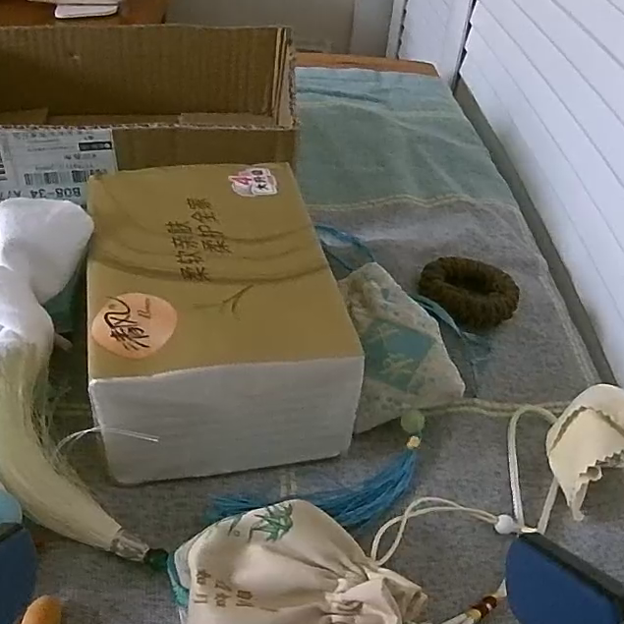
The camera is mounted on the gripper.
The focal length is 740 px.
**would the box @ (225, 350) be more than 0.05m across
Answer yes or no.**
yes

